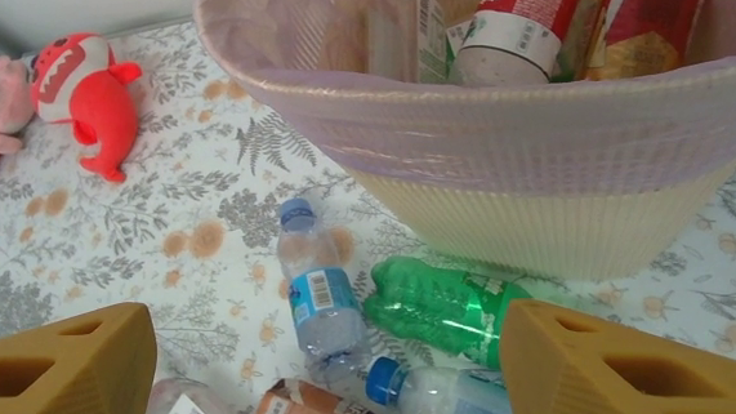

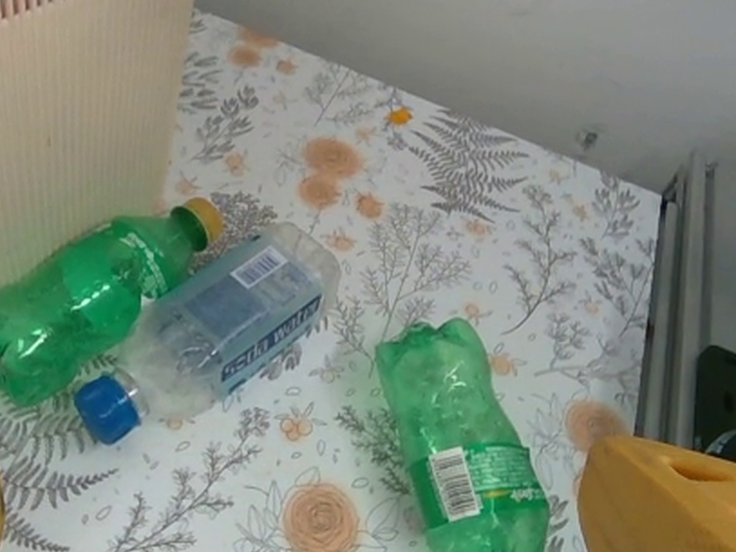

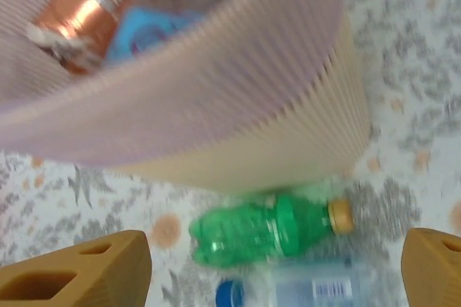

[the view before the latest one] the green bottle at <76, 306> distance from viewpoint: 14.6 inches
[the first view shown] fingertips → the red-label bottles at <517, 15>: 10.8 inches
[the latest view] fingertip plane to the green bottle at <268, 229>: 7.5 inches
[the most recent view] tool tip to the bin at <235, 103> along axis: 4.0 inches
